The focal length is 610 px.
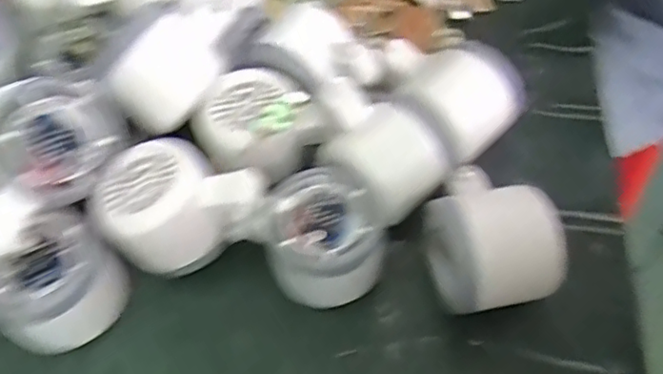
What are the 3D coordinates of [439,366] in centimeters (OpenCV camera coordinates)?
(5.5, 9.1, 30.7)

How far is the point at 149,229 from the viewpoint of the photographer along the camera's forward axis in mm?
308

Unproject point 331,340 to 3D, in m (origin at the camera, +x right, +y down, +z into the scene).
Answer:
(0.000, 0.080, 0.318)

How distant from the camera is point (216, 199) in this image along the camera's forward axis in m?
0.31

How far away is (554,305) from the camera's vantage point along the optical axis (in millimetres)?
319

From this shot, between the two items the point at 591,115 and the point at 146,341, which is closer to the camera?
the point at 146,341

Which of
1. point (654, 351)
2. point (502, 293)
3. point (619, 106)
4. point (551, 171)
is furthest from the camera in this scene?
point (654, 351)

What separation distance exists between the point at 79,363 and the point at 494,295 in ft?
0.72

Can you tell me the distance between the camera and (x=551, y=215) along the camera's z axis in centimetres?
29.3

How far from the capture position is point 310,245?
11.69 inches

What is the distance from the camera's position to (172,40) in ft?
1.10

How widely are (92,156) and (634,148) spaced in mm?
659

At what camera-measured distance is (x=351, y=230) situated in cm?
30.1

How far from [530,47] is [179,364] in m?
0.31

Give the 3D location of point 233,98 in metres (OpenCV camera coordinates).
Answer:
(-0.056, -0.050, 0.348)

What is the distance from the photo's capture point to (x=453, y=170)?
337 millimetres

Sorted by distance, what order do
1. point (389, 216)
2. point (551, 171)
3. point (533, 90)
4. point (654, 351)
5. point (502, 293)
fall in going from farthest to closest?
point (654, 351) > point (533, 90) > point (551, 171) > point (389, 216) > point (502, 293)

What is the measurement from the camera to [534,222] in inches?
11.61

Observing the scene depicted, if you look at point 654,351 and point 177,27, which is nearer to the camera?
point 177,27

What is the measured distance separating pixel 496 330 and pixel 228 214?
0.501 feet

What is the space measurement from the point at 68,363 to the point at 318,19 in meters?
0.24

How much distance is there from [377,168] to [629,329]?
152mm

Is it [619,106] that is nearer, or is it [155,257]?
[155,257]
